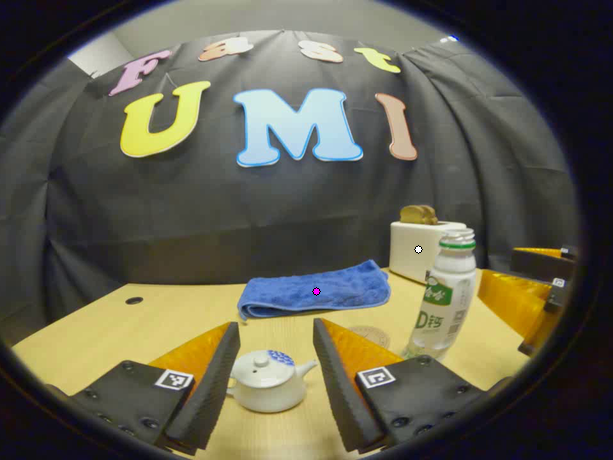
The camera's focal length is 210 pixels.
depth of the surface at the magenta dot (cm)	43.1
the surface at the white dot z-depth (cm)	45.1
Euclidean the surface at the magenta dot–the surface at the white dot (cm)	27.8
